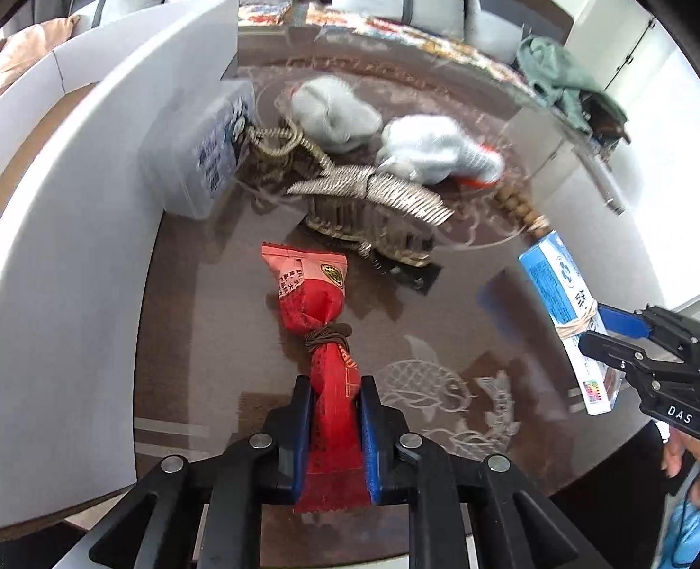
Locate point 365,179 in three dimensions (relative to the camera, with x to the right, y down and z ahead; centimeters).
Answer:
(0.8, -5.3, 13.9)

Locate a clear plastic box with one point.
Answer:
(201,158)

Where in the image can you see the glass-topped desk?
[225,342]

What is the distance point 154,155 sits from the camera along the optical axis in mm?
117

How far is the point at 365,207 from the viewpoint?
5.77 inches

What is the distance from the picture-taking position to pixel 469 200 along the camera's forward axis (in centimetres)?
23.3

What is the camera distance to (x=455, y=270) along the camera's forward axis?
195 millimetres

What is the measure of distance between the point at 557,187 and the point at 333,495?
42.6cm

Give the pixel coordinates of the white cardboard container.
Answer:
(69, 248)

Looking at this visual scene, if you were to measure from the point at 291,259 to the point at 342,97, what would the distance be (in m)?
0.142

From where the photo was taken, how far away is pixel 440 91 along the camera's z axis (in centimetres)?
33.9

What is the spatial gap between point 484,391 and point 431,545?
141 mm

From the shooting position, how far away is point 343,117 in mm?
182

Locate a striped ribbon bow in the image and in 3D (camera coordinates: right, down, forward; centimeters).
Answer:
(372, 193), at (1.1, -4.4, 13.7)

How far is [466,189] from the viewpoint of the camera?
0.785ft

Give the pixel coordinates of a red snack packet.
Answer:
(334, 384)

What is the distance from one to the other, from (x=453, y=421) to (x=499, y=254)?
0.137 meters

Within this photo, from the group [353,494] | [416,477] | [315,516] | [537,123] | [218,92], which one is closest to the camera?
[416,477]

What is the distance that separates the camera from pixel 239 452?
6.6cm

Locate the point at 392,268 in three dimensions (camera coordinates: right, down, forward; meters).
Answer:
(0.024, -0.009, 0.164)

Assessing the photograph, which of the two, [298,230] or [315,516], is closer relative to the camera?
[315,516]

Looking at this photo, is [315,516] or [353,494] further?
[315,516]
